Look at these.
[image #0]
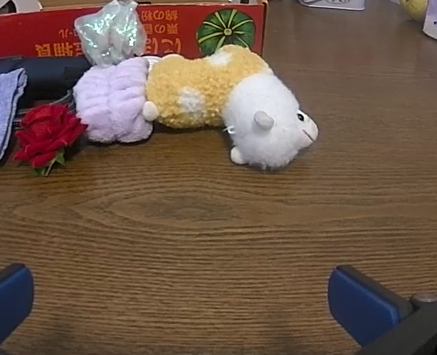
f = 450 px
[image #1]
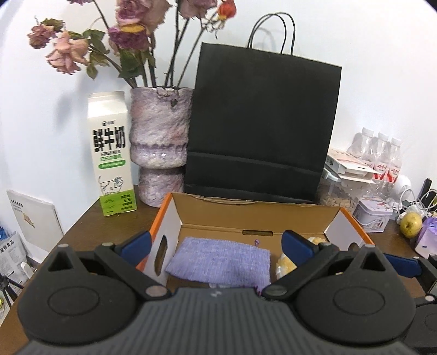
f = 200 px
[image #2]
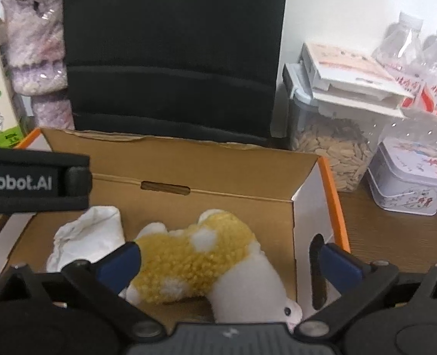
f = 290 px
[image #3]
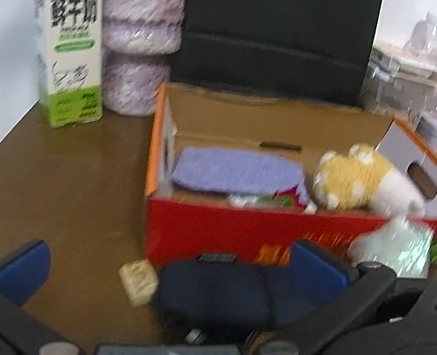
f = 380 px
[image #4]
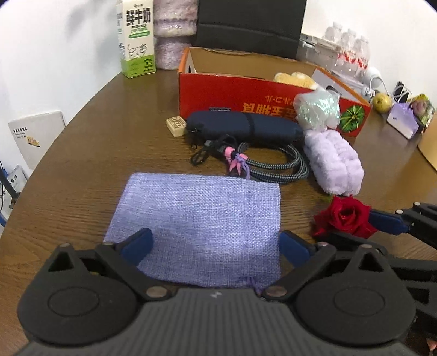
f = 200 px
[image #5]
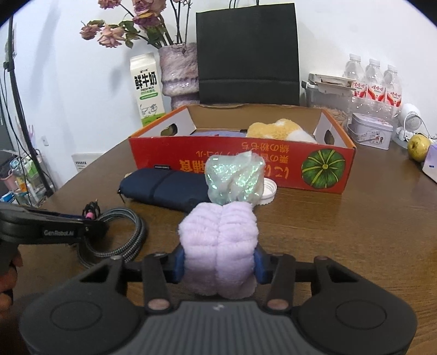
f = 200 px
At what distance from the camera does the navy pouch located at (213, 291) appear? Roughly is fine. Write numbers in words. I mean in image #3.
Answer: twenty-four centimetres
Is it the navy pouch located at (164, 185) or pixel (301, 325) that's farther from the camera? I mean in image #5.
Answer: the navy pouch located at (164, 185)
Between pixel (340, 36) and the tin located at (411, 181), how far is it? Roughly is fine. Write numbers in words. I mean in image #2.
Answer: twenty-one centimetres
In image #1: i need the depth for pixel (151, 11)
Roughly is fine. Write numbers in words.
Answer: nineteen centimetres
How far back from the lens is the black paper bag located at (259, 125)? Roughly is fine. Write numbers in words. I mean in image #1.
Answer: thirty-four centimetres
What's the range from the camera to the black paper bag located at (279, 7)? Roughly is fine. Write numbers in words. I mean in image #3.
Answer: forty-four centimetres
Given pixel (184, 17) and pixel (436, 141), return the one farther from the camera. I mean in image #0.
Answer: pixel (184, 17)
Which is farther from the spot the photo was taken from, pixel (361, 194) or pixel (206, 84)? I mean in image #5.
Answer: pixel (206, 84)
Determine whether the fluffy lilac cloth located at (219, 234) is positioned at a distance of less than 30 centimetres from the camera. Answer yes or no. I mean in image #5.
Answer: yes
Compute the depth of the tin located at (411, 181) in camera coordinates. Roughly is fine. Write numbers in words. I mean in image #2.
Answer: twenty-seven centimetres
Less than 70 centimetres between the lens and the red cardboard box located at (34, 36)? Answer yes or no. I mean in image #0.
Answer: yes
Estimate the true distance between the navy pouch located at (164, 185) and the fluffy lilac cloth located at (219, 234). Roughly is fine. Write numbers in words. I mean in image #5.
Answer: fourteen centimetres
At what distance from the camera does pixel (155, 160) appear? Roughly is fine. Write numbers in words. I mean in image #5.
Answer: thirty centimetres
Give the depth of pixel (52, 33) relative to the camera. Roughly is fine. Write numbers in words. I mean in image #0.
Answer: forty-two centimetres
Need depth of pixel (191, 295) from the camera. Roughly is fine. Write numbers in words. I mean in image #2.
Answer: twenty centimetres
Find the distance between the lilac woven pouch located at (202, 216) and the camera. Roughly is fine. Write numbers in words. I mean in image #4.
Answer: sixteen centimetres
